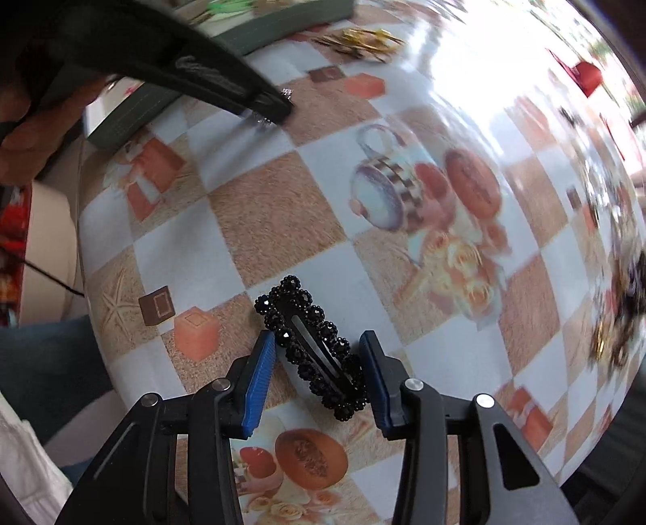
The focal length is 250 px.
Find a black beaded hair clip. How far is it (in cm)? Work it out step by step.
Pixel: (324, 360)
Edge pixels: (294, 365), (337, 332)
Apparent size = √((337 - 294)² + (365 - 332)²) = 54 px
Actual size ≈ 2.6 cm
Depth = focal length · actual size / apparent size = 250 · 2.6 / 54 = 12.0 cm
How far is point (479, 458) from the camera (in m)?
0.04
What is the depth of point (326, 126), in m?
0.14
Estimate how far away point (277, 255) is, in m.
0.13
